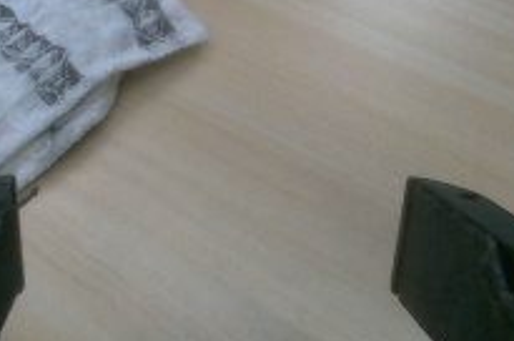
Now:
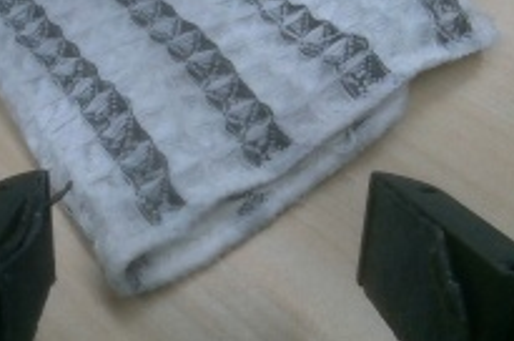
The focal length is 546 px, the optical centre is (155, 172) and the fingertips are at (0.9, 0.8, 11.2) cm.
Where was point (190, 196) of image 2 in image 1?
out of view
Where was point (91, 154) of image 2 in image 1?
out of view
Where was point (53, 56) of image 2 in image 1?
out of view
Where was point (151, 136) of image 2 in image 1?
out of view
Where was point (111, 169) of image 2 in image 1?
out of view
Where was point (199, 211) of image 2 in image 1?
out of view
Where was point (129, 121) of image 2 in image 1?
out of view
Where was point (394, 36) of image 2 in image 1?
[89, 43]
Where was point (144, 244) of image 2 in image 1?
out of view
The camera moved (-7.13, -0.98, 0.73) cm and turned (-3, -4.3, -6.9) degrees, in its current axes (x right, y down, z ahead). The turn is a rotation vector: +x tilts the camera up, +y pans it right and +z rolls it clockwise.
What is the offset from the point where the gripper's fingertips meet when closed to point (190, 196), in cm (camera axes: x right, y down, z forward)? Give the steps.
Match in image 1: out of view, so can't triangulate
Estimated depth ≈ 14.2 cm
Right of the camera = (x - centre x) * depth / focal length = (190 - 155) * 14.2 / 546 = 0.9 cm
Down from the camera = (y - centre y) * depth / focal length = (196 - 172) * 14.2 / 546 = 0.6 cm
From the fingertips = (right, down, depth) - fingertips = (0.9, 0.6, 14.2) - (0.9, 0.8, 11.2) = (0.0, -0.2, 3.0) cm
Is that point where the fingertips would close? no
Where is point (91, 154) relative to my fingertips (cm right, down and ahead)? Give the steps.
Match in image 1: out of view, so can't triangulate
Estimated depth ≈ 14.8 cm
Right of the camera = (x - centre x) * depth / focal length = (91 - 155) * 14.8 / 546 = -1.7 cm
Down from the camera = (y - centre y) * depth / focal length = (154 - 172) * 14.8 / 546 = -0.5 cm
From the fingertips = (right, down, depth) - fingertips = (-1.7, -0.5, 14.8) - (0.9, 0.8, 11.2) = (-2.6, -1.3, 3.6) cm
Is that point where the fingertips would close? no
